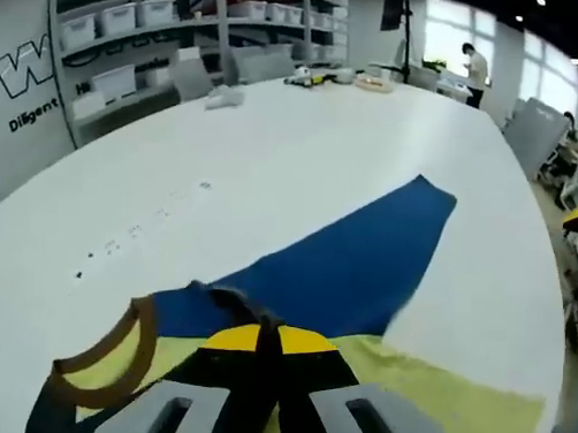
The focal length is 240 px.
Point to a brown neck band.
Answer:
(113, 364)

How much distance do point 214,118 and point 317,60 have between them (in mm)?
3504

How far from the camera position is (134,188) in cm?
35.7

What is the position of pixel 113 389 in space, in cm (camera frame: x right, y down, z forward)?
(-14.2, 14.5, 12.3)

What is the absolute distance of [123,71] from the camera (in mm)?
1402

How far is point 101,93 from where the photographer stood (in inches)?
47.74

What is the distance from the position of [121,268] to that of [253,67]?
1.262 m

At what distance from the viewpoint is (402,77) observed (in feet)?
5.174

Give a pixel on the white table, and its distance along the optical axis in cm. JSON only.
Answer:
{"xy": [245, 182], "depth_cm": 36.5}

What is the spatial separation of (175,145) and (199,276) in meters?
0.374

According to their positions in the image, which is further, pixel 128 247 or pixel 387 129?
pixel 387 129

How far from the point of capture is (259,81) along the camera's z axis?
3.855 ft

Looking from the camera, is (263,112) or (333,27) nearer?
(263,112)

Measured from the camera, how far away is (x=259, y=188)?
352 millimetres

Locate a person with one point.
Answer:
(473, 67)

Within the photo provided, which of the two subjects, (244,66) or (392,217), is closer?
(392,217)

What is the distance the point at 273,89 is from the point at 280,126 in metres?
0.502

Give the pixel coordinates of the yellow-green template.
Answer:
[453,415]

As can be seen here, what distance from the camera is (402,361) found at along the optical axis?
163 millimetres

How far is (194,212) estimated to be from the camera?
30.8 centimetres

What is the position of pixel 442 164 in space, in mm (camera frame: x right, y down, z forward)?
(331, -111, 441)
